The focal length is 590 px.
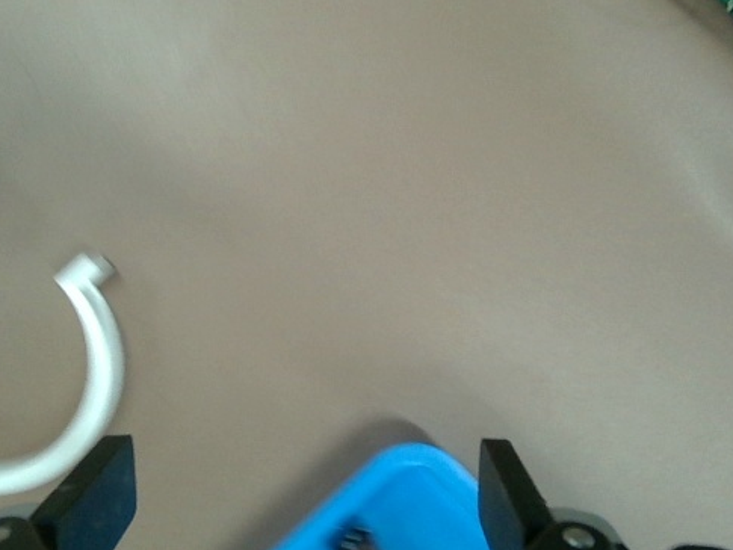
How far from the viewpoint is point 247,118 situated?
38.8 cm

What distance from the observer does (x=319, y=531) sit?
382 mm

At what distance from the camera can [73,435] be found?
37.6cm

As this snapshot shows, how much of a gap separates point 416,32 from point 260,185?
14.8cm

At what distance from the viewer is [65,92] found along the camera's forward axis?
378 millimetres

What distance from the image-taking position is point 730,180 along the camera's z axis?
16.27 inches

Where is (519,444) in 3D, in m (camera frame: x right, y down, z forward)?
(0.107, 0.119, 0.421)

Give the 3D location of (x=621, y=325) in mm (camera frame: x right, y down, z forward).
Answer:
(179, 35, 419)

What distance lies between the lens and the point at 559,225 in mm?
410

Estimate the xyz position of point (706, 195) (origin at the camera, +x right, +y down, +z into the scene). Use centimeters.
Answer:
(23.7, -5.6, 41.4)

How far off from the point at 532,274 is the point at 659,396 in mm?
128

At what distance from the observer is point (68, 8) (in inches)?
14.71

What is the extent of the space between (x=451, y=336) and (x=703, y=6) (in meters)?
0.287

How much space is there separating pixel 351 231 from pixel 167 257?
0.126m

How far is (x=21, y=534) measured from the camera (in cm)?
10.4

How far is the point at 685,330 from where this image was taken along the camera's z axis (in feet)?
1.386

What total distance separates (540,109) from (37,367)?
38.8cm

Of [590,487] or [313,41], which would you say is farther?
[590,487]

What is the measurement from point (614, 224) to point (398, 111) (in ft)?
0.557

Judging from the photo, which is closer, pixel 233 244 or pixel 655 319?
pixel 233 244
